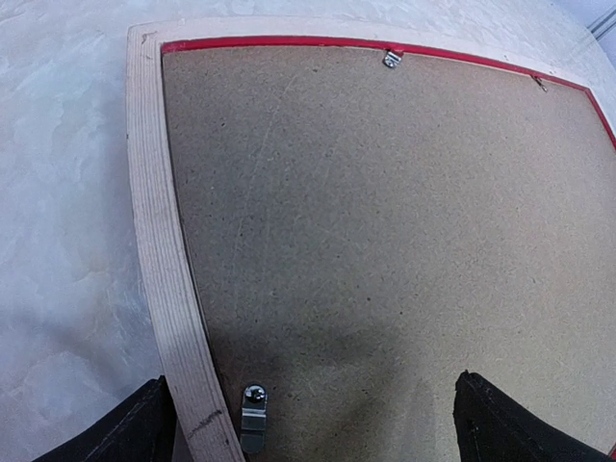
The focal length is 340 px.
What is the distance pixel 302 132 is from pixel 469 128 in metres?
0.099

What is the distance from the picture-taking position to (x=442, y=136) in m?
0.159

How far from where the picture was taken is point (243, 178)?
12.1 centimetres

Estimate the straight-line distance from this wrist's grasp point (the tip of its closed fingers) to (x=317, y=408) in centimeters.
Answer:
1.3

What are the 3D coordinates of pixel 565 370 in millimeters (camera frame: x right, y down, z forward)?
(145, 78, 143)

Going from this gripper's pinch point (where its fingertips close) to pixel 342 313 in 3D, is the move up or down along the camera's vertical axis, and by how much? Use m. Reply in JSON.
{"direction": "up", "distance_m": 0.022}

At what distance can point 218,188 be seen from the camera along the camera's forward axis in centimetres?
11.7

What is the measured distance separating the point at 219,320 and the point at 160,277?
23mm

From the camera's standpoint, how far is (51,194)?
10.8 cm

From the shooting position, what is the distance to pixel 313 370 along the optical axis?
4.25 inches

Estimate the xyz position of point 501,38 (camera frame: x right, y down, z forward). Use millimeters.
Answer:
(184, -184, 252)

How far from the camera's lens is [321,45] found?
154mm

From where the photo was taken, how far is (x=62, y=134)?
11.6 cm

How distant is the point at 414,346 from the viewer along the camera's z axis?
121 millimetres

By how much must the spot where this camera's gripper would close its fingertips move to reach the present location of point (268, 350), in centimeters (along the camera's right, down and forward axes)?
(-1.5, -1.2, 1.1)

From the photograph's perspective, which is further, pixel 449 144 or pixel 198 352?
pixel 449 144

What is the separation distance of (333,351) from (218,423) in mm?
46

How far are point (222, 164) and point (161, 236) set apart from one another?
0.036 meters

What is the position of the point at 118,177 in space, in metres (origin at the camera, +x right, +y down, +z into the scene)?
(-0.075, -0.021, 0.119)

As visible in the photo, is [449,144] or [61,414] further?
[449,144]

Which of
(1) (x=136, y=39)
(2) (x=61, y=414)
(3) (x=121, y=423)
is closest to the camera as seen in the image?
(3) (x=121, y=423)

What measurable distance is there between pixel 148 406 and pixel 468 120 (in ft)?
0.644

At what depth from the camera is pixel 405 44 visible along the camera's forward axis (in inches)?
6.59

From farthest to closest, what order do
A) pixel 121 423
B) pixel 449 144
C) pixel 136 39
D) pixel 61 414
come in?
pixel 449 144, pixel 136 39, pixel 61 414, pixel 121 423

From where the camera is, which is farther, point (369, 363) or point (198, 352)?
point (369, 363)

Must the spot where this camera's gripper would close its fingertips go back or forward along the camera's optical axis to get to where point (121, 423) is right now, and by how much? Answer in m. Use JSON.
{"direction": "back", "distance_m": 0.029}

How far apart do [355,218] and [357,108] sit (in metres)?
0.054
